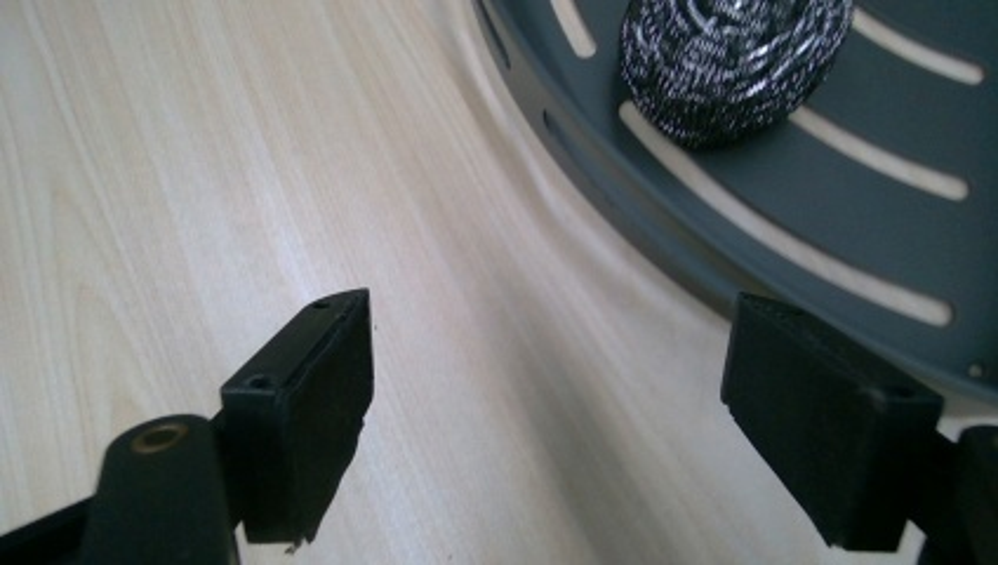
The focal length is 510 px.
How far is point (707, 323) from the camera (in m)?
0.16
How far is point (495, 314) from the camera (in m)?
0.16
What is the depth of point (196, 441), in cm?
6.3
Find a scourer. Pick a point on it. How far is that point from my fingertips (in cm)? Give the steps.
Where the fingertips would meet: at (538, 312), depth ≈ 11.2 cm
Scourer: at (733, 62), depth ≈ 13.2 cm
Forward = object depth − fingertip depth = 13.2 − 11.2 = 2.0 cm
Right of the fingertips ≈ 5.2 cm
Down from the fingertips ≈ -6.4 cm
Total distance = √(forward² + right² + down²) = √(2.0² + 5.2² + (-6.4)²) = 8.5 cm
